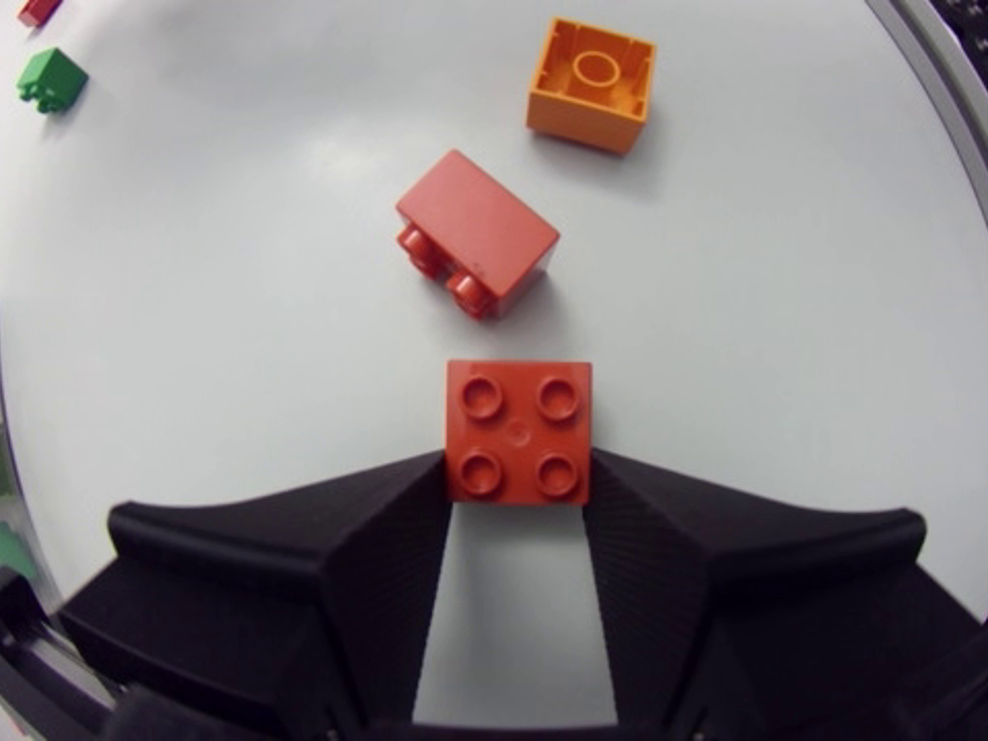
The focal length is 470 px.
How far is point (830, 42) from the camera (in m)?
0.146
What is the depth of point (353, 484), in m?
0.073
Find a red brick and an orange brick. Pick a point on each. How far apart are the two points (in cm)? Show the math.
Red brick: pixel (519, 431), depth ≈ 10.0 cm
Orange brick: pixel (593, 83), depth ≈ 11.3 cm
Difference in the image plane ≈ 9.2 cm
Depth difference = 11.3 - 10.0 = 1.3 cm
Distance = √(difference in the image plane² + depth difference²) = √(9.2² + 1.3²) = 9.3 cm
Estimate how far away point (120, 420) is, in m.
0.116
